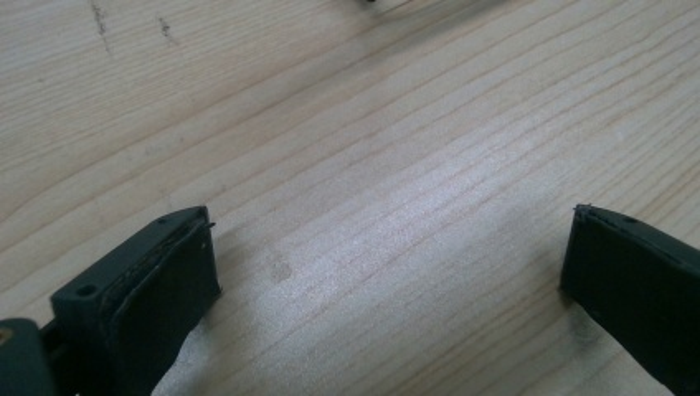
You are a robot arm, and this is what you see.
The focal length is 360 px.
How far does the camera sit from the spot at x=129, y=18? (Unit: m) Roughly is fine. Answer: about 0.13 meters
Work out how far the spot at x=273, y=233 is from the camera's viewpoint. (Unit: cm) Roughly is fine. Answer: about 10 centimeters
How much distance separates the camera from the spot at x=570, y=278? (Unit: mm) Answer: about 88 millimeters
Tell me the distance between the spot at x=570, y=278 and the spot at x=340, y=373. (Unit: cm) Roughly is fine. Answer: about 6 centimeters
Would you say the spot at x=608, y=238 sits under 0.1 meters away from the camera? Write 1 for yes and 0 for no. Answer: 1
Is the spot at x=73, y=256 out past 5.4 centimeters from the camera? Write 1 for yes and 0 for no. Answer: 1
